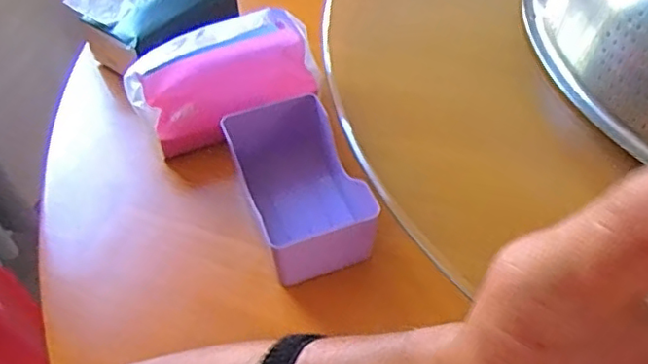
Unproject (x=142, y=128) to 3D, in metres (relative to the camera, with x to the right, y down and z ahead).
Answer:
(-0.165, -0.048, 0.548)

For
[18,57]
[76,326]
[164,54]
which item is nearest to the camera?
[76,326]

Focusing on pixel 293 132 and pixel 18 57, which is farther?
pixel 18 57

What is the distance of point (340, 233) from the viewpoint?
1.467 feet

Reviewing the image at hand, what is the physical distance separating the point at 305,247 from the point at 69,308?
0.199 m

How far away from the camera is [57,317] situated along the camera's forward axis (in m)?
0.472

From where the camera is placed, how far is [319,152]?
0.523m

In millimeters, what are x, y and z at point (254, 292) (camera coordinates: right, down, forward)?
(-59, 93, 509)

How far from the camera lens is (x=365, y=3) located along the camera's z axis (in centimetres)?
67.5

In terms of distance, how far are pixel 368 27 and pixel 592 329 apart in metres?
0.551

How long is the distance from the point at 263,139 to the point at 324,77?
0.101 meters

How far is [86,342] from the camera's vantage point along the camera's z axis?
0.472m

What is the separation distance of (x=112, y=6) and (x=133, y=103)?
15.2 cm

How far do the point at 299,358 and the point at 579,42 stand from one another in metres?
0.500

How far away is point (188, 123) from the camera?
54.4 cm

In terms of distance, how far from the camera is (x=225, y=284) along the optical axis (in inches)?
20.36

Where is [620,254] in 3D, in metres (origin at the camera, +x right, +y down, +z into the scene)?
(0.064, 0.016, 0.130)

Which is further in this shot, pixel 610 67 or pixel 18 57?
pixel 18 57

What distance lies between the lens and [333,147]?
52.1 centimetres

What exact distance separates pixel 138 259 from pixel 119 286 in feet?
0.091

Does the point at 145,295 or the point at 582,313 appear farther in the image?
the point at 145,295

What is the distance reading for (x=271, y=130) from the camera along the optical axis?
52.0cm

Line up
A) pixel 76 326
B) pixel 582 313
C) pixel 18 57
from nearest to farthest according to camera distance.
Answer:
pixel 582 313 → pixel 76 326 → pixel 18 57
